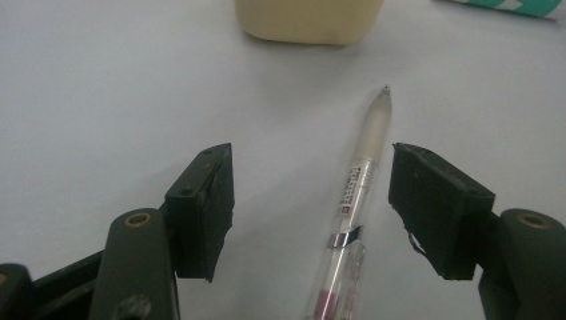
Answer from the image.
Estimate, in the real 3D scene, the distance from the spot at (198, 264) to the spot at (91, 75).
A) 14 cm
B) 6 cm
=> A) 14 cm
Is the camera closer to the spot at (398, 32) than to the spot at (198, 264)?
A) Yes
B) No
=> B) No
depth of the spot at (447, 22)
A) 11 cm
B) 20 cm
=> B) 20 cm
How much distance separates the camera from the spot at (373, 231)?
A) 12 cm
B) 20 cm
C) 34 cm
=> A) 12 cm
